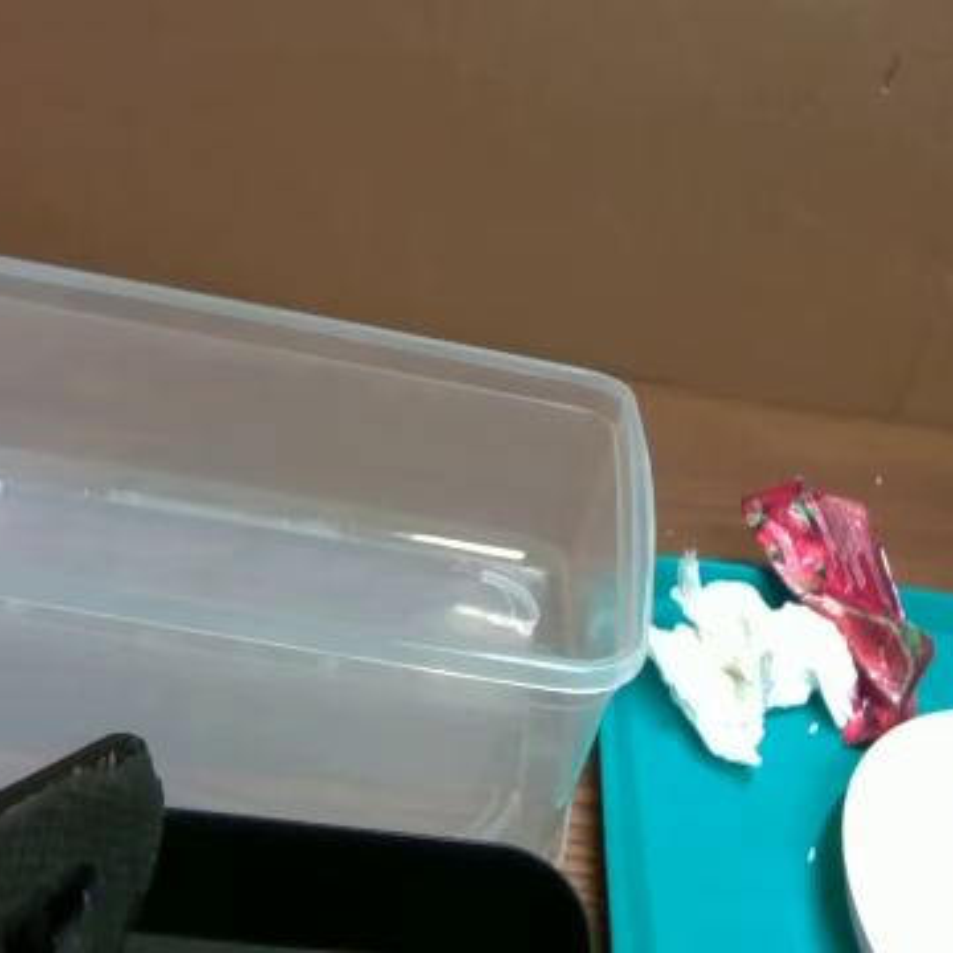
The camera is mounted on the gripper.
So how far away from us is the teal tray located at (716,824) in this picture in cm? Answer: about 30 cm
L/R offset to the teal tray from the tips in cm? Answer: right: 5 cm
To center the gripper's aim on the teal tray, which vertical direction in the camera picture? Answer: down
